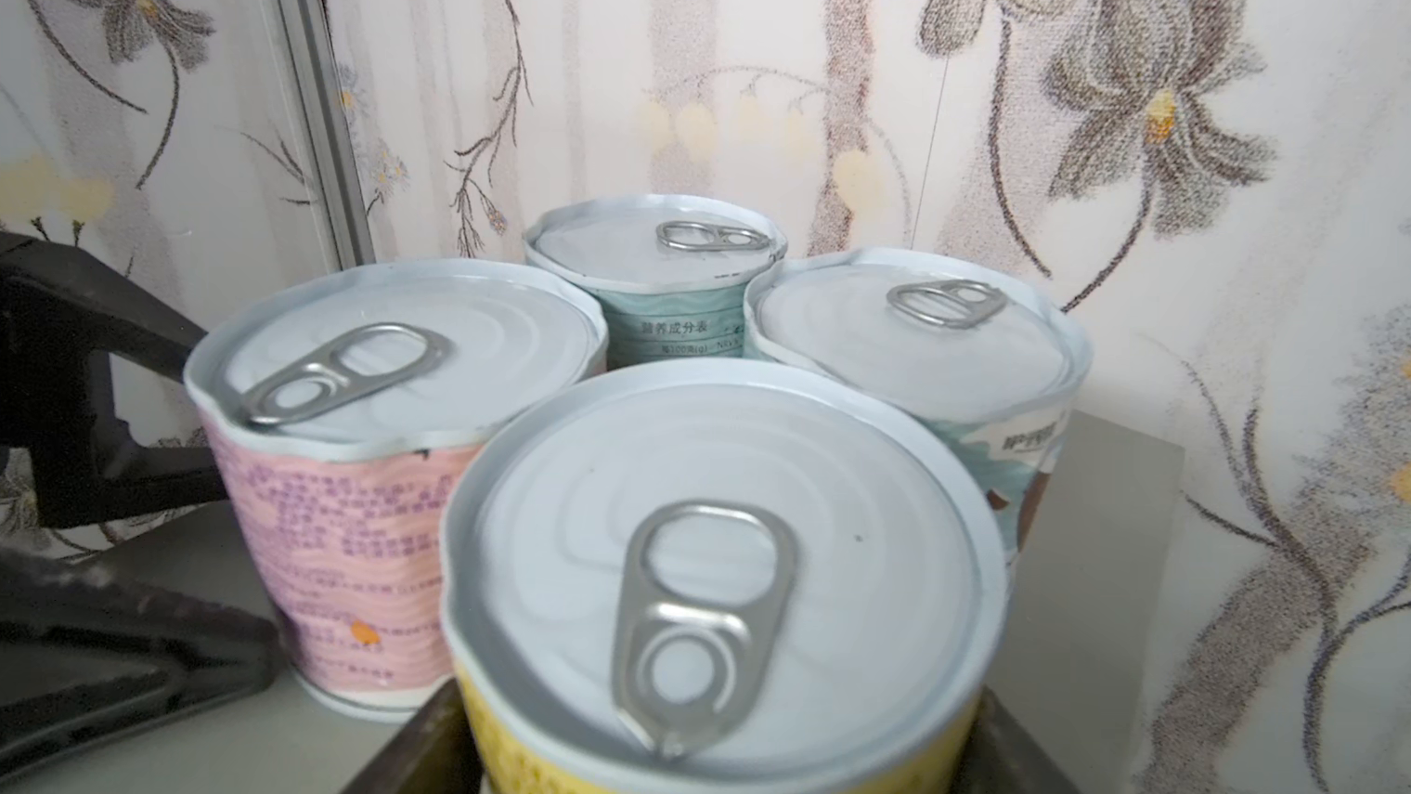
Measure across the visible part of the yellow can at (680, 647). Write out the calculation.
True size ~ 6.1 cm
Edges: (451, 647), (994, 647)
Size in the image = 994 - 451 = 543 px
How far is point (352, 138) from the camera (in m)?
0.66
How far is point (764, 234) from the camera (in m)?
0.19
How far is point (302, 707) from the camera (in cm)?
12.2
